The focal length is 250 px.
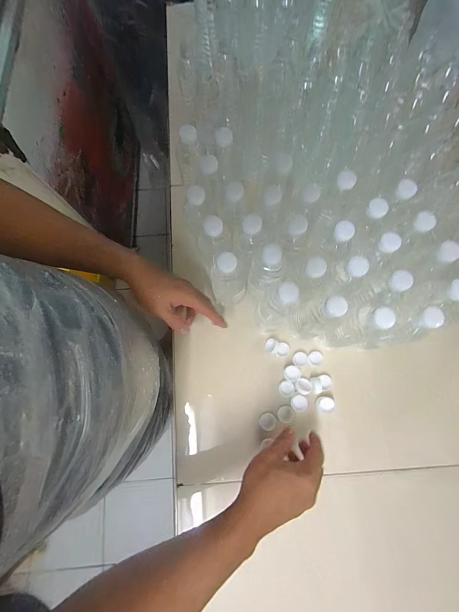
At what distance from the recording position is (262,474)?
306 millimetres

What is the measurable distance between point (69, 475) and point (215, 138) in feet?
1.557

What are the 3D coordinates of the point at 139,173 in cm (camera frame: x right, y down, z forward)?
(-50.7, -74.6, 142.3)

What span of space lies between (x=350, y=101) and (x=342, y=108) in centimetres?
2.0

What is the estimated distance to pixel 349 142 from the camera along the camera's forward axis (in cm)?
41.6

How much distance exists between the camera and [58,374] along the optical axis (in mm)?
207

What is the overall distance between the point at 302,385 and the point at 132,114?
1.530m

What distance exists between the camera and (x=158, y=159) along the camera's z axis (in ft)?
4.791

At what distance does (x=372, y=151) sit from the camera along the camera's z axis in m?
0.409

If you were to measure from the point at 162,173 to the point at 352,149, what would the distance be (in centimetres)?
127.6

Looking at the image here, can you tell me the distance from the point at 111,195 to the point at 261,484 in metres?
1.557

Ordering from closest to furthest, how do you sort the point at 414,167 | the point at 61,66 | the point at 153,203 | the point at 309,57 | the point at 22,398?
the point at 22,398
the point at 414,167
the point at 309,57
the point at 61,66
the point at 153,203

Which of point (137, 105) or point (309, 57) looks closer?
point (309, 57)

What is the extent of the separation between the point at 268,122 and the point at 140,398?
488 millimetres

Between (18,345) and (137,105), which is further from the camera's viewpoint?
(137,105)

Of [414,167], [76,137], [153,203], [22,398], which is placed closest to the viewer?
[22,398]

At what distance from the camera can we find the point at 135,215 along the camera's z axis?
1.513 m

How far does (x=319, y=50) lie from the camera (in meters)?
0.470

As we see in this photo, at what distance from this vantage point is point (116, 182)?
1407 millimetres

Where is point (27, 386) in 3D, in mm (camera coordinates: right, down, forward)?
(-148, 59, 184)

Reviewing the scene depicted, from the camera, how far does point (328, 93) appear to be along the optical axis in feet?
1.444

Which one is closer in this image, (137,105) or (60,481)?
(60,481)

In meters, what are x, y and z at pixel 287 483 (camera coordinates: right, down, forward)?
(0.069, 0.212, 0.301)
